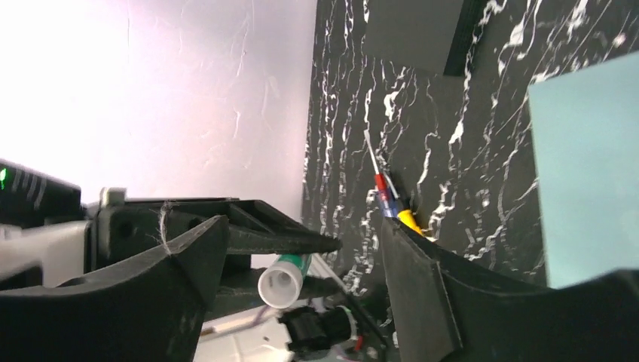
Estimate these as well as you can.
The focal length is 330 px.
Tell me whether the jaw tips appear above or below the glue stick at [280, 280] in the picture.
Above.
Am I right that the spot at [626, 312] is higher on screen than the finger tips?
No.
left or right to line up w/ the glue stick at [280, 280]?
Left.
